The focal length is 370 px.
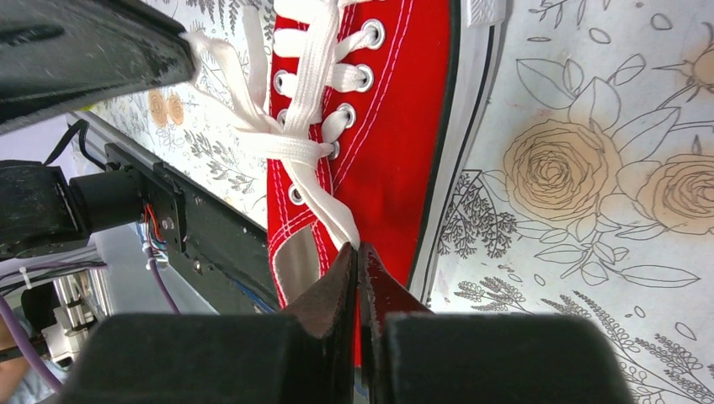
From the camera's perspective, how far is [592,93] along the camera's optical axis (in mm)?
124

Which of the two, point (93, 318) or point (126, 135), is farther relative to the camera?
point (93, 318)

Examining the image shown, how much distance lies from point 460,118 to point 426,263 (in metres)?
0.07

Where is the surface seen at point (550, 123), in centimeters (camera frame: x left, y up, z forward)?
(-7.1, 3.1, 13.5)

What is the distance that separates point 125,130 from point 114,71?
371 millimetres

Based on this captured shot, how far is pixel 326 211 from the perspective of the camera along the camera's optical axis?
0.14 m

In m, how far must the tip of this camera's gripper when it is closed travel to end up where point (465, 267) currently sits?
0.06

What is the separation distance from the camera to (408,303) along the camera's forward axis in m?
0.09

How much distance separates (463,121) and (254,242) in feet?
0.70

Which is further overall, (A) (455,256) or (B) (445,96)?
(A) (455,256)

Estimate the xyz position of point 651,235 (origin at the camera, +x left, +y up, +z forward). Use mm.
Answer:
(-100, -10, 124)

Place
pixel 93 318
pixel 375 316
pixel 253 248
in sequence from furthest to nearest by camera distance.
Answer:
pixel 93 318
pixel 253 248
pixel 375 316

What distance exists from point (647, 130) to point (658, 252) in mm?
42

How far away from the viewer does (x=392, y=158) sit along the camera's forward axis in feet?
0.47

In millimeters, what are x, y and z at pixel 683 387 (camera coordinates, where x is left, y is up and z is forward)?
(-116, -65, 129)

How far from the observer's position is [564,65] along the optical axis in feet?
0.42

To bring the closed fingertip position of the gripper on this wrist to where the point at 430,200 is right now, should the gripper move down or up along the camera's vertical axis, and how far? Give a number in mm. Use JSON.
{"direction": "up", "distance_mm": 20}

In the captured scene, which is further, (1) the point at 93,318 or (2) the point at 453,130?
(1) the point at 93,318

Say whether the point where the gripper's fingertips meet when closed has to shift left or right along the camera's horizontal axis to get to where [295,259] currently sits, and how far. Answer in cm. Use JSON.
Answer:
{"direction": "left", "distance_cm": 2.9}

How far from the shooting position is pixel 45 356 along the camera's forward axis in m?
1.11

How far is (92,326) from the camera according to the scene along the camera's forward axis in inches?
45.12

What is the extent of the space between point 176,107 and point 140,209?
15.1cm

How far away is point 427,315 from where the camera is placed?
0.112ft

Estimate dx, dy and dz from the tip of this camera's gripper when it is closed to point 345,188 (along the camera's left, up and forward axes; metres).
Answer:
(0.005, 0.026, 0.005)

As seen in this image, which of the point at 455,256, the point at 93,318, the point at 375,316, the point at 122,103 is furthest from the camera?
the point at 93,318

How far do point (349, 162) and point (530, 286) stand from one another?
0.09m

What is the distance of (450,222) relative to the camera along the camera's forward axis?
17.4cm
